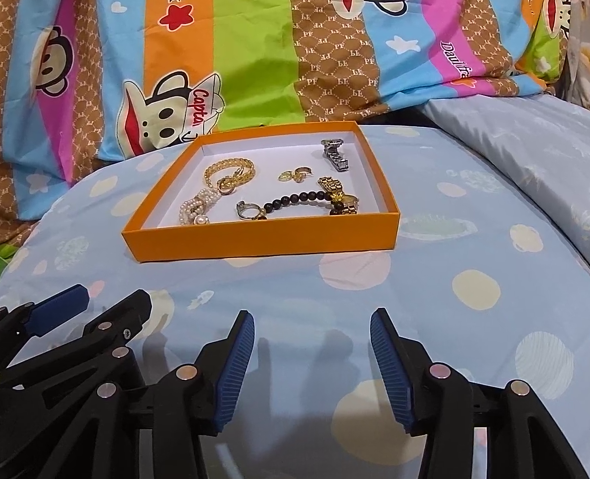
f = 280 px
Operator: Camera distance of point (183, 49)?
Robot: Around 40.0 centimetres
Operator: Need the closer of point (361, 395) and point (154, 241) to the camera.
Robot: Point (361, 395)
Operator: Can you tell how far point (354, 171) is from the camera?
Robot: Around 28.7 centimetres
